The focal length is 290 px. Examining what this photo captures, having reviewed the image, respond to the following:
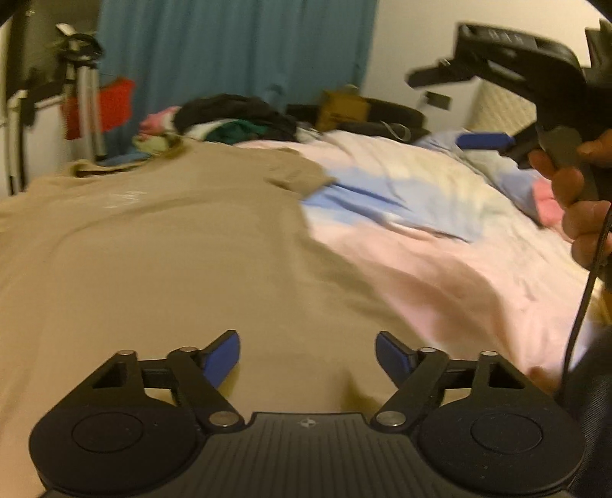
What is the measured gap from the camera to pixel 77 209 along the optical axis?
11.39 inches

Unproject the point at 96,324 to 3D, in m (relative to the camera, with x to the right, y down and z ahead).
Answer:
(-0.185, 0.052, 0.193)

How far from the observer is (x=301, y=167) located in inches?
19.43

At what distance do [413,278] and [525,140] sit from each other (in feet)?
0.64

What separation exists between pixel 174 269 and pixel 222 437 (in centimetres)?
23.6

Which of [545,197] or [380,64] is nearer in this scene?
[545,197]

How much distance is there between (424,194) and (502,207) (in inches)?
10.29

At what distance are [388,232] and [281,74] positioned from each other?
1459mm

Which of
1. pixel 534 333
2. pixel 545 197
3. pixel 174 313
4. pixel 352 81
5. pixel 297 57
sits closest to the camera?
pixel 174 313

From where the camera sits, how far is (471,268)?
34.0cm

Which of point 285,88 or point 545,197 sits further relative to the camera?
point 285,88

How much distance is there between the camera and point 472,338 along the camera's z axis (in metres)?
0.24

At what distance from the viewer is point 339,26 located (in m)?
1.36

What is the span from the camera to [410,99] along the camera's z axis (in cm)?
150.7

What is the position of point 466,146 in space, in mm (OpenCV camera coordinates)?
(150, -113, 222)

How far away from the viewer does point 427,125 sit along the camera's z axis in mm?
1476

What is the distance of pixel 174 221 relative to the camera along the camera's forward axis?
317 mm

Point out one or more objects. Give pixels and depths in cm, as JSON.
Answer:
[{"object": "tan T-shirt", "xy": [161, 244], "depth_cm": 28.1}]
